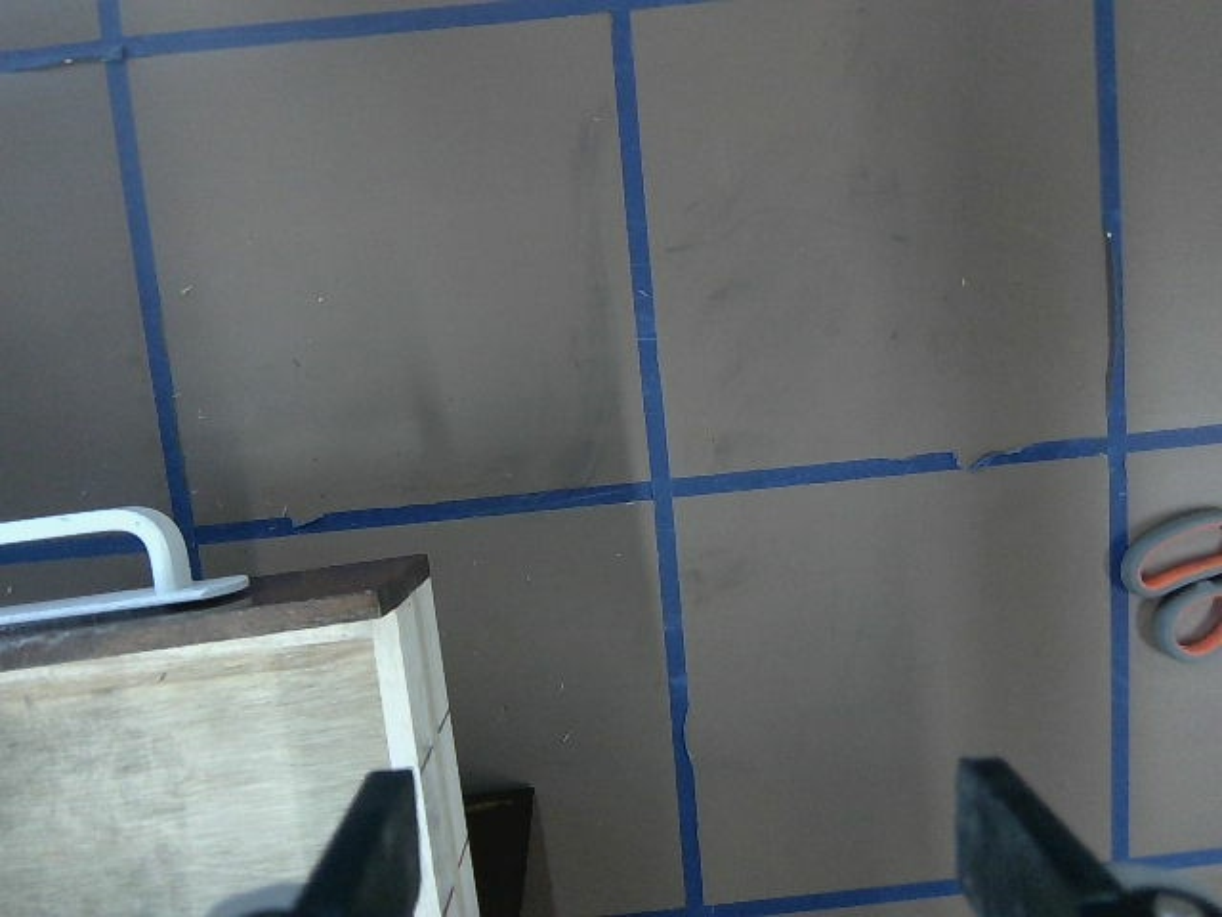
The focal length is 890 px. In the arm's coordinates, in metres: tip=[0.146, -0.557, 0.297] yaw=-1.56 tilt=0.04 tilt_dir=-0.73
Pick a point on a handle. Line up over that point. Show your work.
Handle: pixel (146, 524)
Spot straight below the gripper: (626, 533)
Offset right in the picture ~ -0.166 m
Offset up in the picture ~ 0.030 m
Picture right, in the arm's axes = (cos(yaw), sin(yaw)) = (cos(-1.56), sin(-1.56)) = (0.011, -1.000)
Picture up, in the arm's axes = (-sin(yaw), cos(yaw)) = (1.000, 0.011)
Move = offset right * picture right + offset up * picture up = -0.166 * (0.011, -1.000) + 0.030 * (1.000, 0.011) = (0.028, 0.166) m
Target = tip + move = (0.146, -0.557) + (0.028, 0.166) = (0.174, -0.391) m
Length of the move = sqrt(0.028**2 + 0.166**2) = 0.168 m
Already lined up (within 0.02 m)? 0.168 >= 0.02, so no
